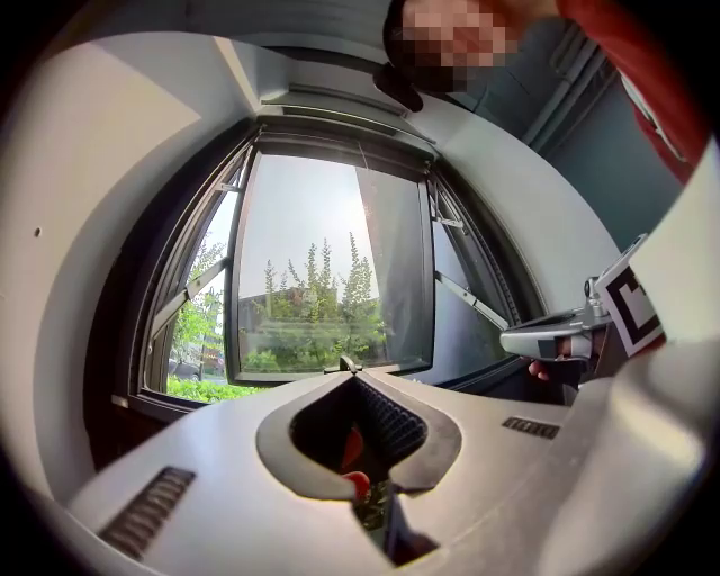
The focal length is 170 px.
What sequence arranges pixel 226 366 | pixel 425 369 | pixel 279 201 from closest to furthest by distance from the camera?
pixel 226 366, pixel 279 201, pixel 425 369

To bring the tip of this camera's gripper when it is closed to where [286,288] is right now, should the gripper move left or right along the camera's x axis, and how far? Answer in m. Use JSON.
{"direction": "left", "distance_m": 0.223}

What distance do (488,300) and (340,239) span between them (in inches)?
19.12

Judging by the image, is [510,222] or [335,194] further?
[335,194]

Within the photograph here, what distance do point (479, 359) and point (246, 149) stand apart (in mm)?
979

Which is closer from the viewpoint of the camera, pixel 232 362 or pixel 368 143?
pixel 232 362

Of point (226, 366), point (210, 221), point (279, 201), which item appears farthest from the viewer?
point (279, 201)

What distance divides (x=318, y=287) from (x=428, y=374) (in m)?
0.550

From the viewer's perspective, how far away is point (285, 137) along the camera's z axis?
43.4cm

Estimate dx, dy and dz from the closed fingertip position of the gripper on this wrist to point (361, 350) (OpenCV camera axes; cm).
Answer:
(0.4, 15.8, 44.6)

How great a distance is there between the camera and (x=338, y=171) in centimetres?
54.8

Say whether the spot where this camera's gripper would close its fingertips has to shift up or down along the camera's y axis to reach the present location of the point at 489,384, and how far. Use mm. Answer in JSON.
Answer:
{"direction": "down", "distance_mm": 98}

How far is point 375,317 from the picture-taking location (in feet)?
1.884

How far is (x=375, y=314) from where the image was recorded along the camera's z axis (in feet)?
1.885

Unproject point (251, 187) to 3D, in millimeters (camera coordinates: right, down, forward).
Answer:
(-339, -321, 442)

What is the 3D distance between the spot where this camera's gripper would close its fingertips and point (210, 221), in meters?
0.464

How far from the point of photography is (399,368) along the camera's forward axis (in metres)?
0.552

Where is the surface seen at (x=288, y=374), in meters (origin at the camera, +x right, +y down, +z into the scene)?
(-0.211, 0.262, 0.463)

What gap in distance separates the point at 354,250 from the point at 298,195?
0.265 m

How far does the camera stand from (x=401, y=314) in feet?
1.988

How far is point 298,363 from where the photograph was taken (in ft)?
1.605

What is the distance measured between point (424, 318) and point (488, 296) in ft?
0.835

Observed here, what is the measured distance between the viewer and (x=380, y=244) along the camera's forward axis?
0.590 m

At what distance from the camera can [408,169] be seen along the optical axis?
0.594 meters

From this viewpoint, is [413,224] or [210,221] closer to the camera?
[210,221]

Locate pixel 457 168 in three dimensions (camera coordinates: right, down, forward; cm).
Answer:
(38.6, -46.8, 52.5)

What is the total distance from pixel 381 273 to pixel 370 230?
0.526 feet
